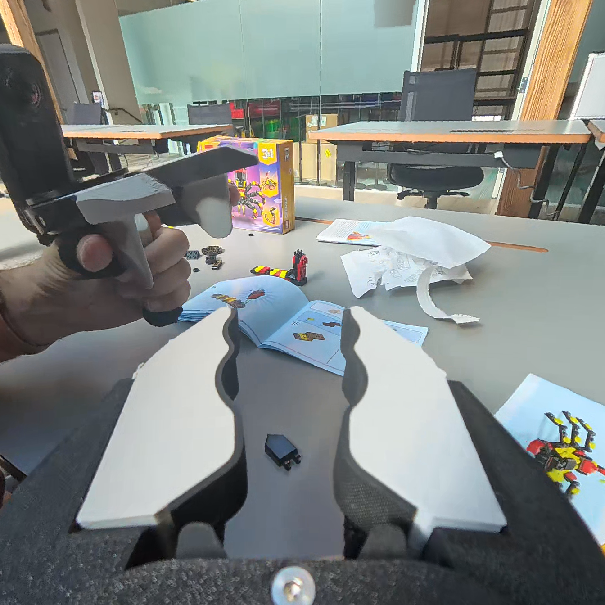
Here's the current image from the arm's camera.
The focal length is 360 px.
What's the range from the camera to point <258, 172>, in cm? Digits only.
61.3

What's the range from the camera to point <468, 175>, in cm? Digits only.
223.5

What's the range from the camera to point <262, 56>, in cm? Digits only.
424.3

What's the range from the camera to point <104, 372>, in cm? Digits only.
31.3

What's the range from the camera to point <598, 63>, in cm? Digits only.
203.1

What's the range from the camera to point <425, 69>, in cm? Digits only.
418.7

